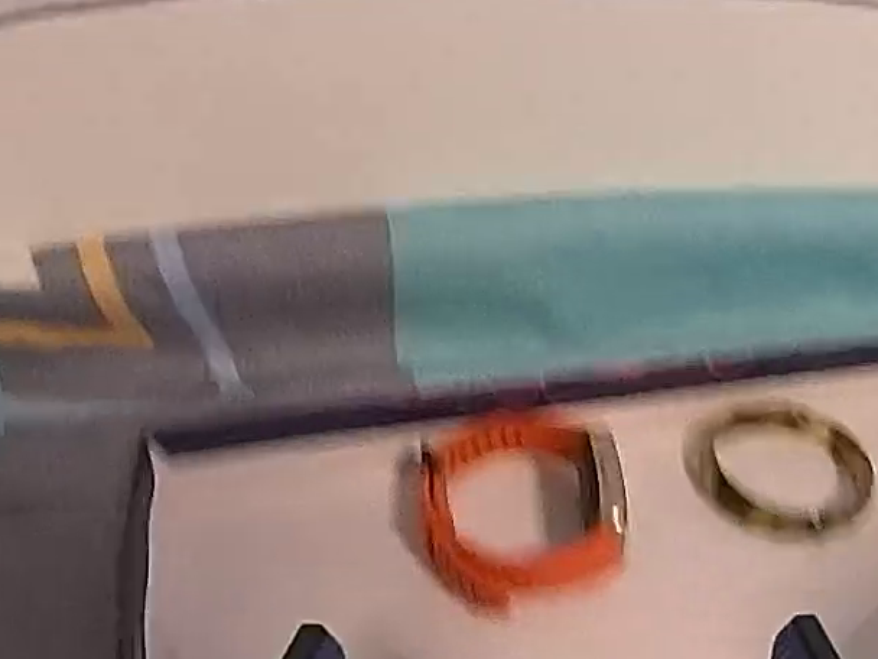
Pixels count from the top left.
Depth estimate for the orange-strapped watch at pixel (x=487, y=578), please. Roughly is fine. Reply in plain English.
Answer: The orange-strapped watch at pixel (x=487, y=578) lies at roughly 9 in from the camera.
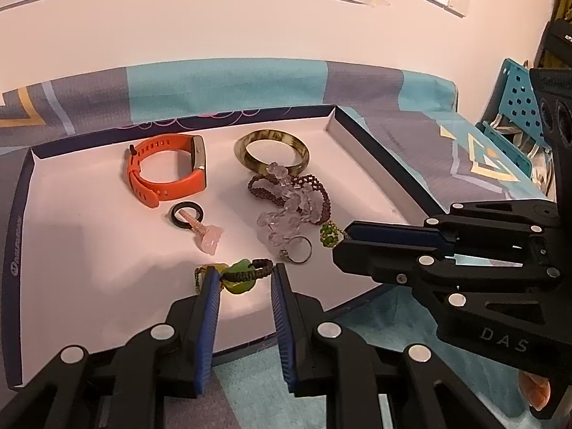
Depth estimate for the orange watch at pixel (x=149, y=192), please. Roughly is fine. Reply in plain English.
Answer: The orange watch at pixel (x=149, y=192) lies at roughly 8 in from the camera.
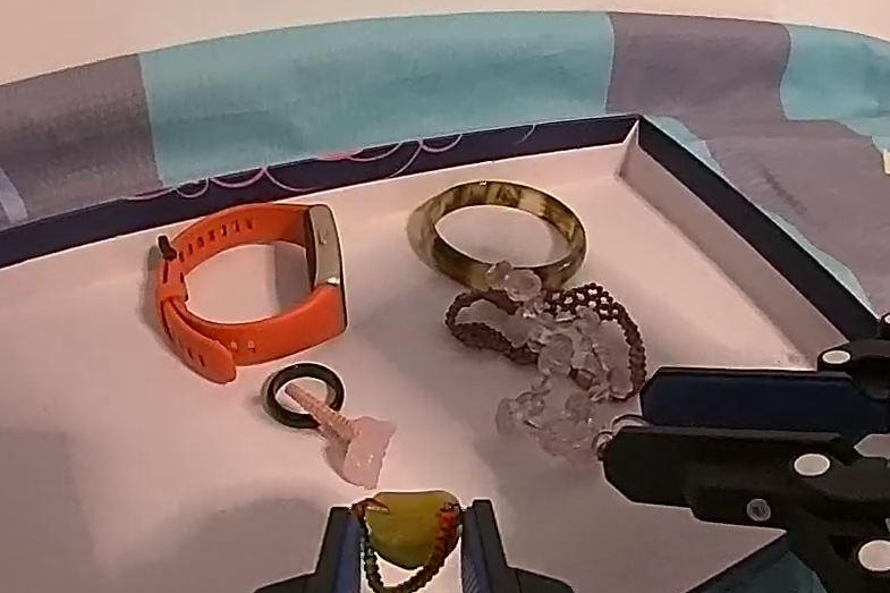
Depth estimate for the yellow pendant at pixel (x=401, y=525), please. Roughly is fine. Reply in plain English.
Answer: The yellow pendant at pixel (x=401, y=525) lies at roughly 5 in from the camera.
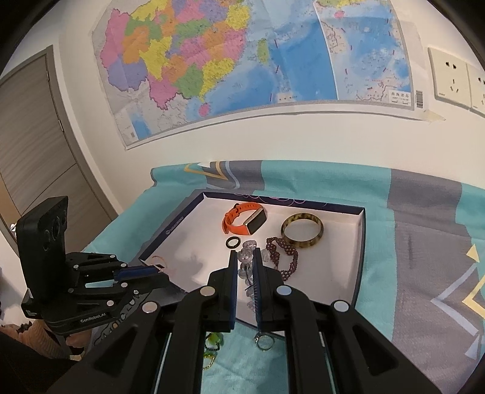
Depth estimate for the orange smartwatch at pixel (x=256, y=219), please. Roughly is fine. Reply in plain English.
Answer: The orange smartwatch at pixel (x=256, y=219) lies at roughly 11 in from the camera.
